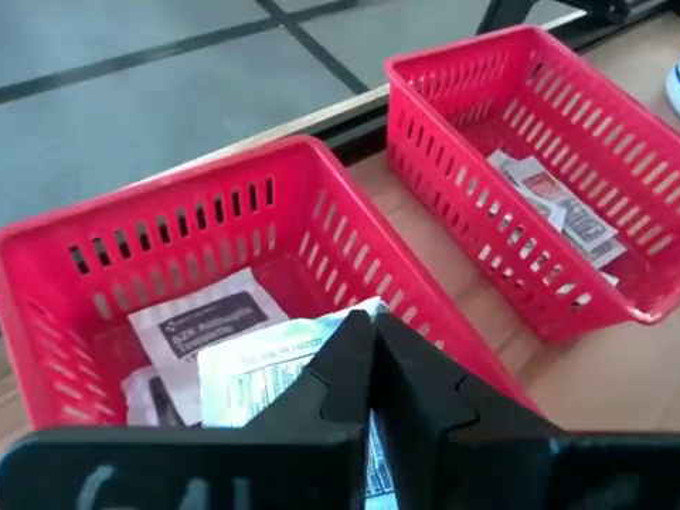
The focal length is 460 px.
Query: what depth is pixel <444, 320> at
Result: 14.2 centimetres
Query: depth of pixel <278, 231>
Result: 19.1 centimetres
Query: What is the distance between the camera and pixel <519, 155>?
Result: 27.8 centimetres
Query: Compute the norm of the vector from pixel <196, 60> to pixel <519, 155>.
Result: 163.1 centimetres
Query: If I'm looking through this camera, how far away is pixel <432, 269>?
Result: 21.7 centimetres
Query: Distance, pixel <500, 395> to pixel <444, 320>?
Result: 7.4 centimetres
